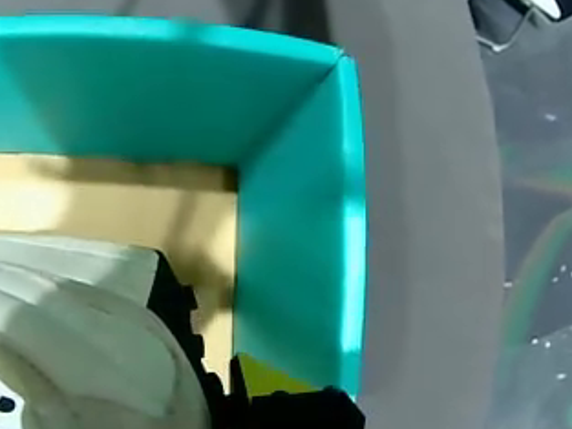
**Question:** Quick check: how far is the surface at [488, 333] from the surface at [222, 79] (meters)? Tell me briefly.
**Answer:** 0.355 m or so.

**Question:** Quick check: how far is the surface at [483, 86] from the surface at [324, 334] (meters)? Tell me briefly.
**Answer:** 0.367 m or so.

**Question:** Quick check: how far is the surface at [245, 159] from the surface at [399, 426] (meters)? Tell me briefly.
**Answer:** 0.260 m or so.

